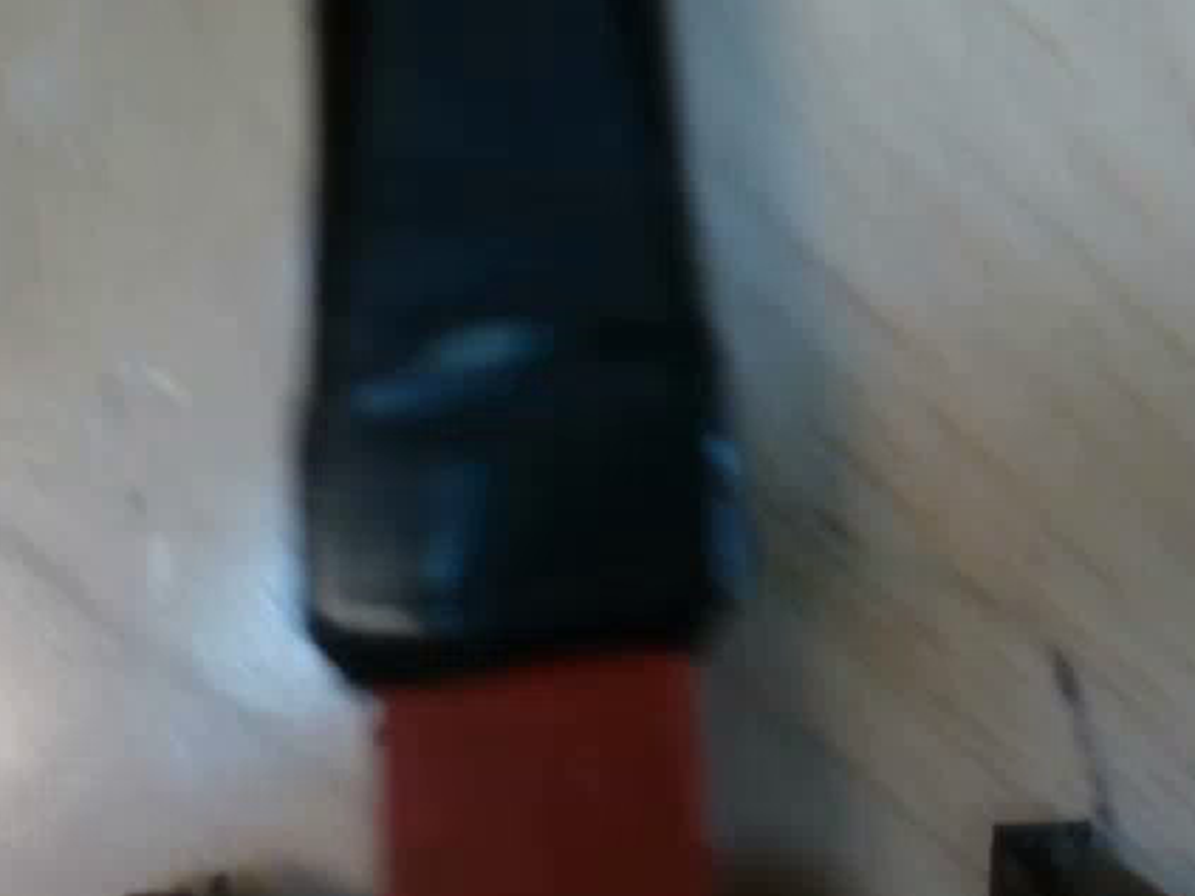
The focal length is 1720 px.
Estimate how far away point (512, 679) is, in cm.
9.8
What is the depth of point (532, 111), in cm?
9.8
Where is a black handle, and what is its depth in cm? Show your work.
Position in the image: (518, 464)
Opposite edges: (318, 291), (693, 273)
Size in the image = √((693 − 318)² + (291 − 273)²) = 375 px
Real size ≈ 2.1 cm
Depth = focal length × real size ÷ size in the image = 1720 × 2.1 ÷ 375 = 9.6 cm
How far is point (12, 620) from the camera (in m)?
0.122
